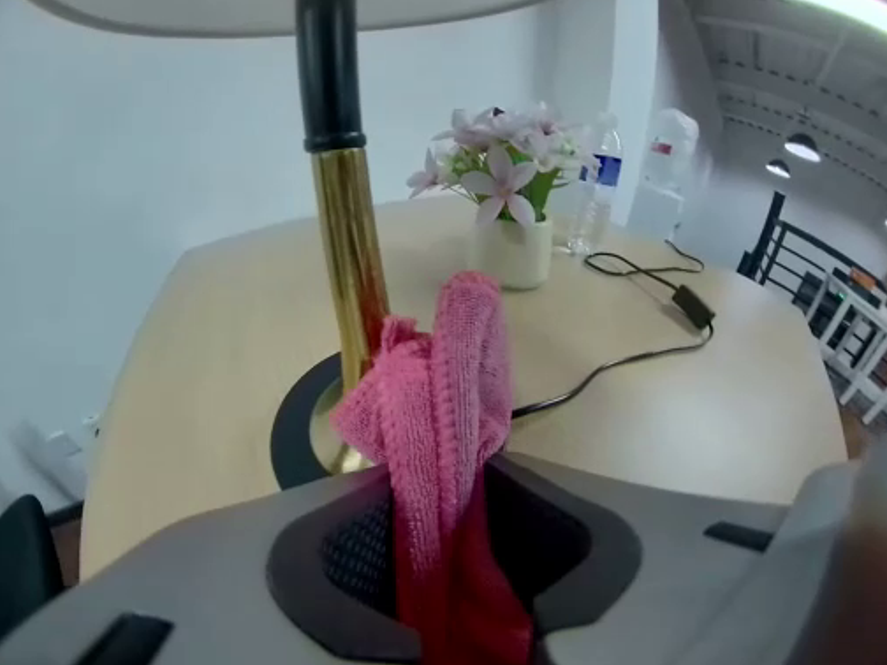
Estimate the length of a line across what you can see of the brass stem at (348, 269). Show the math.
Physical size ≈ 1.8 cm
Edge pixels: (328, 273), (381, 265)
Size in pixels = √((381 − 328)² + (273 − 265)²) = 54 px
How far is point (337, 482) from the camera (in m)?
0.077
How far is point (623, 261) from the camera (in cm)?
39.3
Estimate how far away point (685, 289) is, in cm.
26.9
